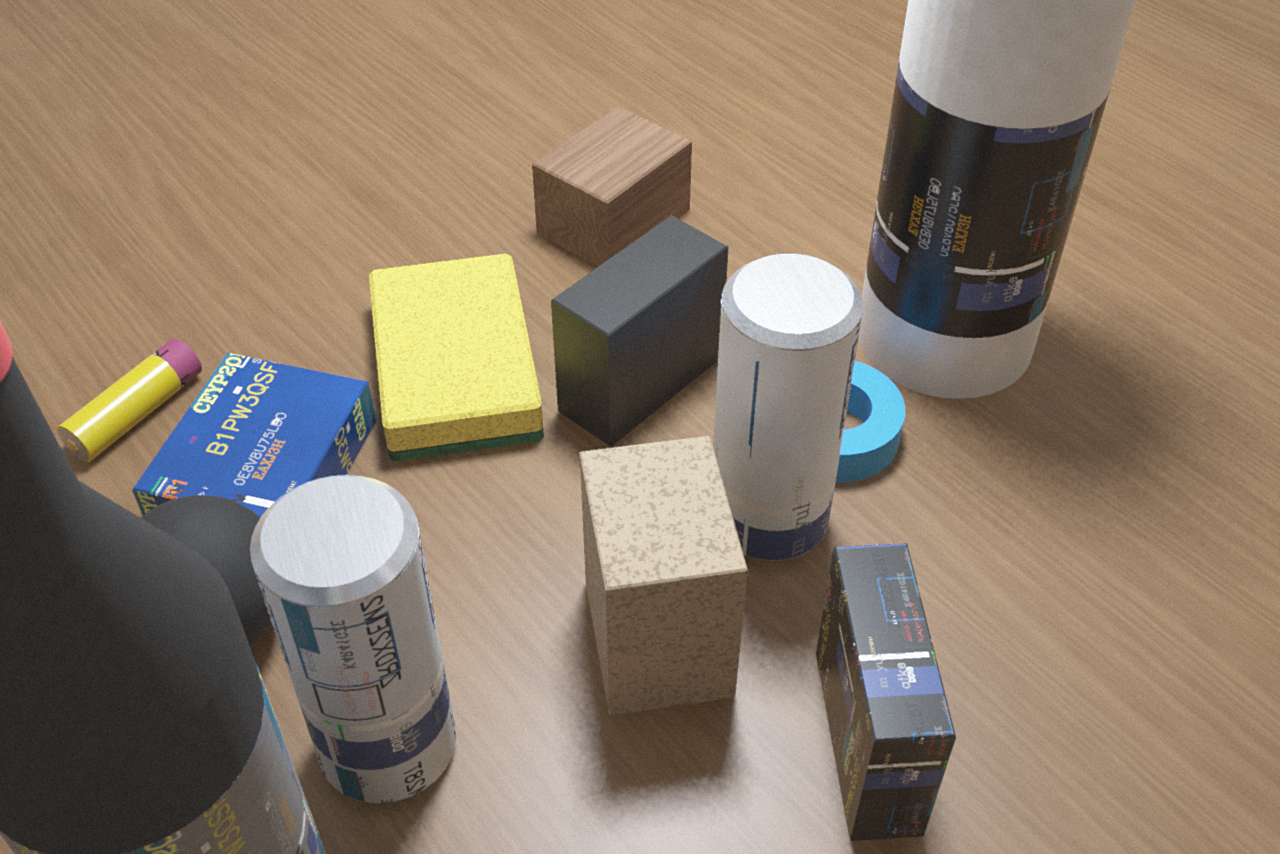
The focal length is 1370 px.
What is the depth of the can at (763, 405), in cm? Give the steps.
Actual size ≈ 5.1 cm
Edge pixels: (716, 403), (846, 411)
Size in pixels = √((846 - 716)² + (411 - 403)²) = 130 px
Depth = focal length × actual size / size in pixels = 1370 × 5.1 / 130 = 53.7 cm
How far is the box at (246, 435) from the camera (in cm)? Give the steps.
Actual size ≈ 8.6 cm
Edge pixels: (170, 434), (367, 437)
Size in pixels = √((367 - 170)² + (437 - 434)²) = 197 px
Depth = focal length × actual size / size in pixels = 1370 × 8.6 / 197 = 59.8 cm
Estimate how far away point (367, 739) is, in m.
0.477
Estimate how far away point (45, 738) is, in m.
0.310
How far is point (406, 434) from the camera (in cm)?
62.0
